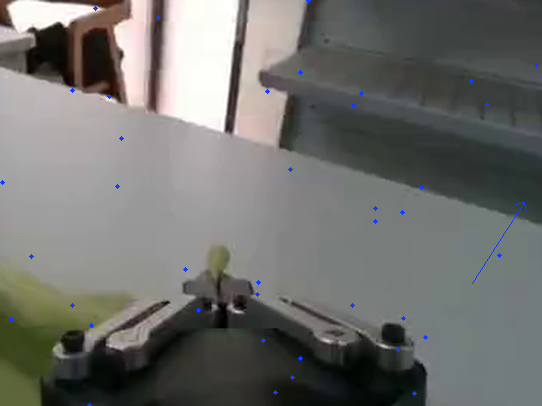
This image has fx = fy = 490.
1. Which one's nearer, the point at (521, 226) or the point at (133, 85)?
The point at (521, 226).
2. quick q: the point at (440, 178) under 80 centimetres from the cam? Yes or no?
No.
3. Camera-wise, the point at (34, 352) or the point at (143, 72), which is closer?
The point at (34, 352).
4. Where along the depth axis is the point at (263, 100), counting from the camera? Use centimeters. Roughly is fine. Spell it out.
One hundred sixty centimetres.
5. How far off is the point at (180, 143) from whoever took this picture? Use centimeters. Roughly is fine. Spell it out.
Fifty-seven centimetres.
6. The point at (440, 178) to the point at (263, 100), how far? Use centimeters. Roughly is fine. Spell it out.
Fifty-nine centimetres.
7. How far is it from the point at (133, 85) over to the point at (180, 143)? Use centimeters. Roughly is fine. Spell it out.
One hundred sixty-one centimetres.
